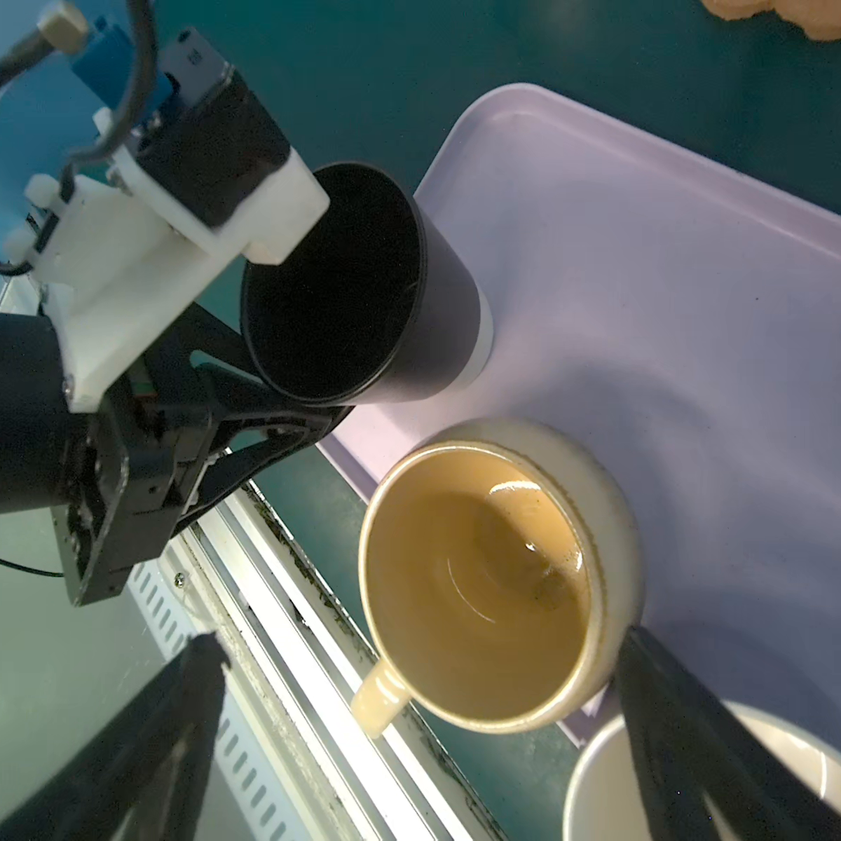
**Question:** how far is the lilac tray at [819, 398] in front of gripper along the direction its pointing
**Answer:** 0.102 metres

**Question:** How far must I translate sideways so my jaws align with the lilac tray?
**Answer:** 0.164 metres to the right

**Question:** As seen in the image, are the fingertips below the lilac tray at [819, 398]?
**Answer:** yes

